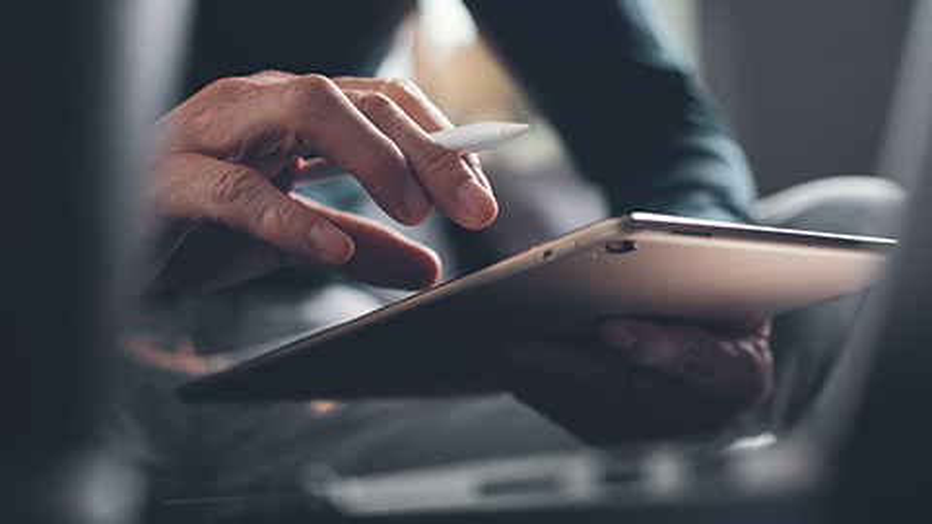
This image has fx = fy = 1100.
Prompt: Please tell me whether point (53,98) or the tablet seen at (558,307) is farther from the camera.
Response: The tablet seen at (558,307)

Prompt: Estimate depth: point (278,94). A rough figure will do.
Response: Around 33 cm

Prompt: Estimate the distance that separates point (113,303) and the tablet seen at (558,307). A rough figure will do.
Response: Around 16 cm

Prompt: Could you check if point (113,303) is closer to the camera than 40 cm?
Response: Yes

